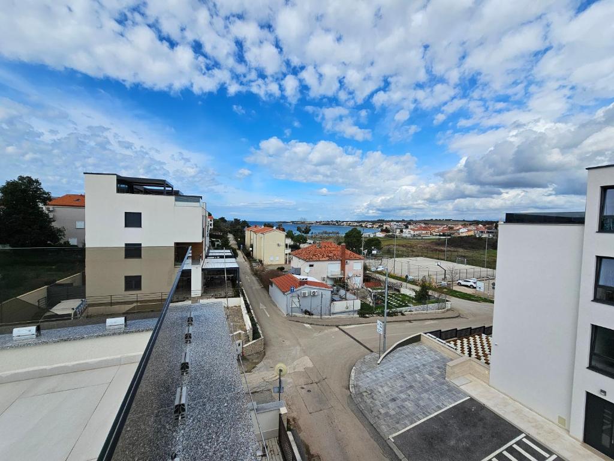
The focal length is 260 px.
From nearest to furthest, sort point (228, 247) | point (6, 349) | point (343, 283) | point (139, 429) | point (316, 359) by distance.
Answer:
point (139, 429)
point (6, 349)
point (316, 359)
point (343, 283)
point (228, 247)

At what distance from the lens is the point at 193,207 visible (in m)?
17.0

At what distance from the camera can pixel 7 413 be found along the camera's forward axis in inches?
167

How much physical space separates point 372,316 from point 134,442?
18.3 metres

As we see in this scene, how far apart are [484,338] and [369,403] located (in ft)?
32.1

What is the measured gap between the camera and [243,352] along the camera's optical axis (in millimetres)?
12148

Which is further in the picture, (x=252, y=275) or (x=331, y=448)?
(x=252, y=275)

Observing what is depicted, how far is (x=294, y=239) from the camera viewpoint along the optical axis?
60.2 meters

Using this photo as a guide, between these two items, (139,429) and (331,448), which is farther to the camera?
(331,448)

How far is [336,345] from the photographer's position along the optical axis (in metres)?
13.9

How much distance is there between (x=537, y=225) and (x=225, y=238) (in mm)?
48439

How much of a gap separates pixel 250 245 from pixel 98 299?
114 feet

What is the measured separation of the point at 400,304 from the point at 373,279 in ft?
27.0

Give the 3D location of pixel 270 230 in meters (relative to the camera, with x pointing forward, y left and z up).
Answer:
(34.94, 5.00, 0.04)

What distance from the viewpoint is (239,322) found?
14.7 m

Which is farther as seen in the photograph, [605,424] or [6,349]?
[605,424]

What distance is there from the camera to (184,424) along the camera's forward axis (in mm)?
3221

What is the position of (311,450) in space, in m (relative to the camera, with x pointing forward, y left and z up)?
(7.25, -0.13, -6.19)

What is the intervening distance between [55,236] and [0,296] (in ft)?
80.8

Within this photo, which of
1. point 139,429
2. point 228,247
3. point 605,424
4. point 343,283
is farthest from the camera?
point 228,247

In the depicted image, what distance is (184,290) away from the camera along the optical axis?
12.2 m

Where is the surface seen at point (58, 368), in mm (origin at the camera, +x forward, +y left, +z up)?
(5348, 5160, -2869)

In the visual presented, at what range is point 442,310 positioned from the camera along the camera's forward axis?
21.6 metres
